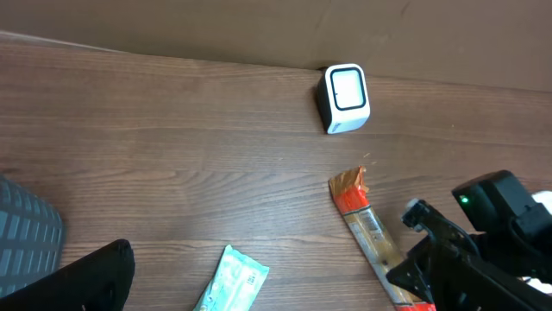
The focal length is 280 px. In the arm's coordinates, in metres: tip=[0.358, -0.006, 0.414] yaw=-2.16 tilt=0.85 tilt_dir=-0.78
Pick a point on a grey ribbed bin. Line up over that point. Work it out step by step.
Grey ribbed bin: at (31, 225)
Going straight down, the gripper lands at: (222, 263)
Error right in the image ≈ -0.241 m
Error up in the image ≈ 0.040 m
Image right, in the arm's axes = (cos(yaw), sin(yaw)) = (cos(-2.16), sin(-2.16)) = (-0.556, -0.831)
Image up, in the arm's axes = (-sin(yaw), cos(yaw)) = (0.831, -0.556)
Move = error right × image right + error up × image up = -0.241 × (-0.556, -0.831) + 0.040 × (0.831, -0.556) = (0.167, 0.178) m
New position = tip + move = (0.358, -0.006) + (0.167, 0.178) = (0.525, 0.172) m
Distance to move = √(0.167² + 0.178²) = 0.244 m
Lined up to begin with (within 0.02 m)? 0.244 ≥ 0.02, so no
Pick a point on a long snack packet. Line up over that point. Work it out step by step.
Long snack packet: at (348, 188)
Going straight down, the gripper lands at: (222, 263)
Error right in the image ≈ 0.218 m
Error up in the image ≈ 0.133 m
Image right, in the arm's axes = (cos(yaw), sin(yaw)) = (cos(-2.16), sin(-2.16)) = (-0.556, -0.831)
Image up, in the arm's axes = (-sin(yaw), cos(yaw)) = (0.831, -0.556)
Move = error right × image right + error up × image up = 0.218 × (-0.556, -0.831) + 0.133 × (0.831, -0.556) = (-0.011, -0.255) m
New position = tip + move = (0.358, -0.006) + (-0.011, -0.255) = (0.347, -0.261) m
Distance to move = √((-0.011)² + (-0.255)²) = 0.255 m
Lined up to begin with (within 0.02 m)? 0.255 ≥ 0.02, so no
